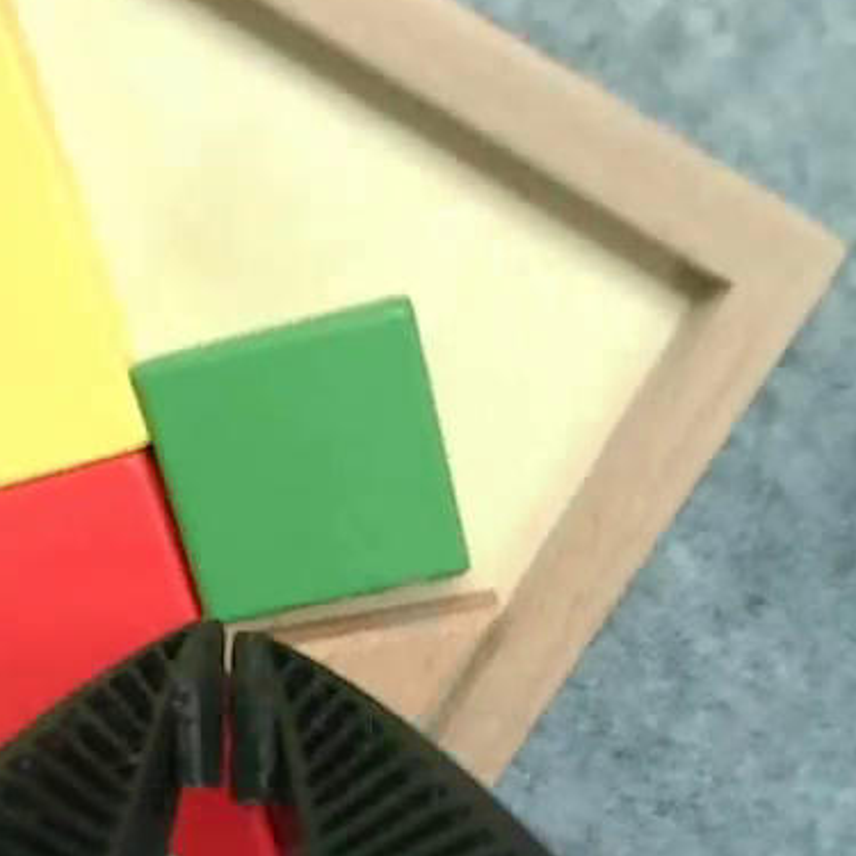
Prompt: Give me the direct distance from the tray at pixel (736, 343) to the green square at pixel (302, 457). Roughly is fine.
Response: 0.05m

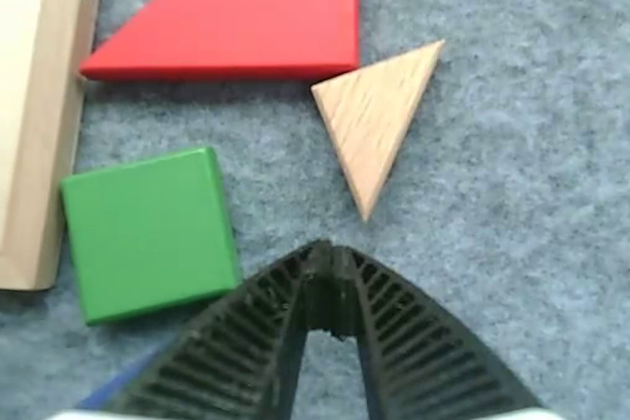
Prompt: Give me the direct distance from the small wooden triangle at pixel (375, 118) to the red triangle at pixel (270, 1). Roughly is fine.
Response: 0.04m

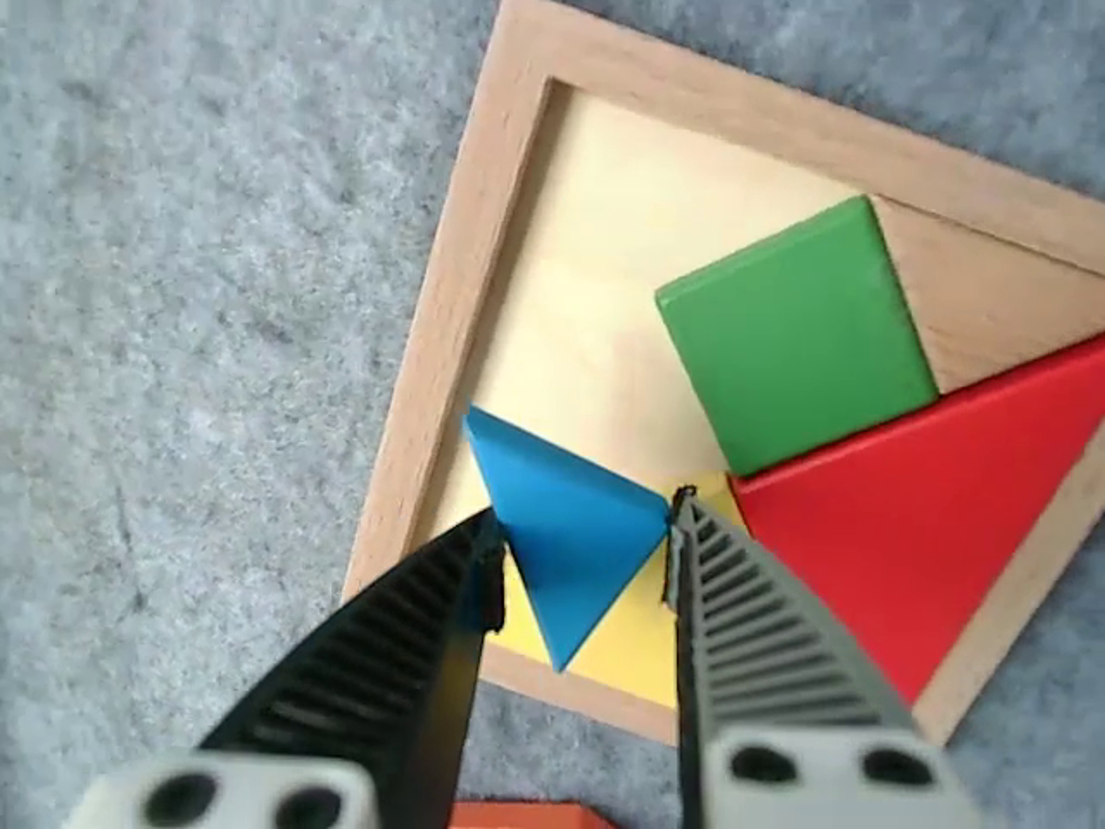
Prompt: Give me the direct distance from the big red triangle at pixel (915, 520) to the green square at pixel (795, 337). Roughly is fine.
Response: 0.04m

